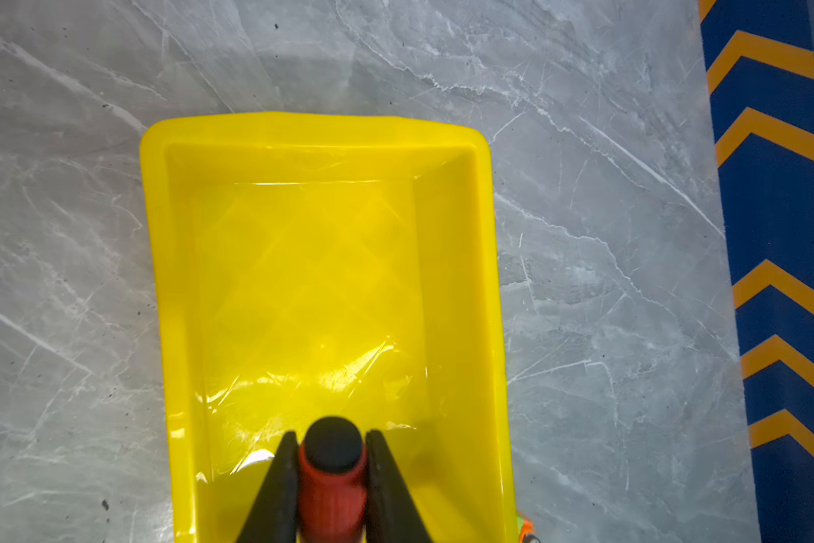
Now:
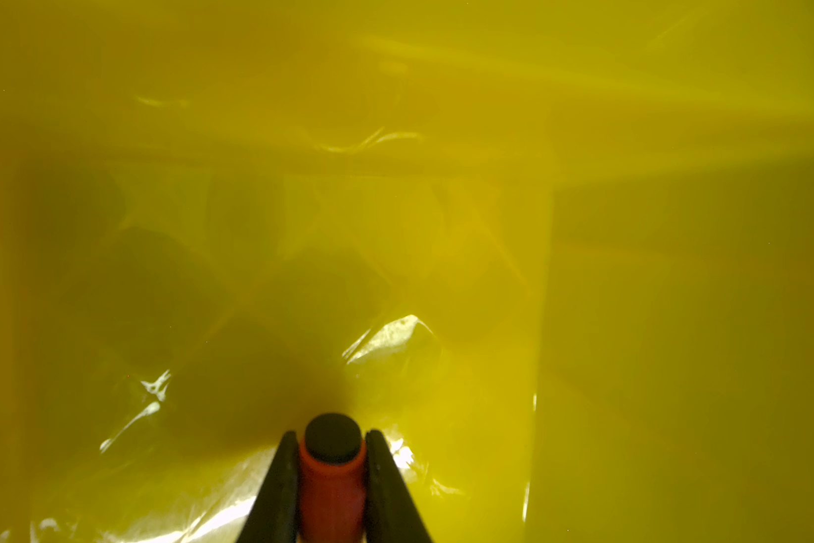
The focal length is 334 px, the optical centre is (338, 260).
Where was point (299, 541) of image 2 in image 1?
on the gripper
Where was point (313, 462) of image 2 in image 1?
on the gripper
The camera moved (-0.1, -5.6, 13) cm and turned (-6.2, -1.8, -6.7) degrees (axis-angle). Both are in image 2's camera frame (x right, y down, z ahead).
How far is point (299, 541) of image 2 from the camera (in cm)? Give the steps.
Same point in image 1: it moves with the camera, so can't triangulate
Depth: about 5.9 cm
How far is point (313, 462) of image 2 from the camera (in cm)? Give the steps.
Same point in image 1: it moves with the camera, so can't triangulate
Depth: about 7.7 cm
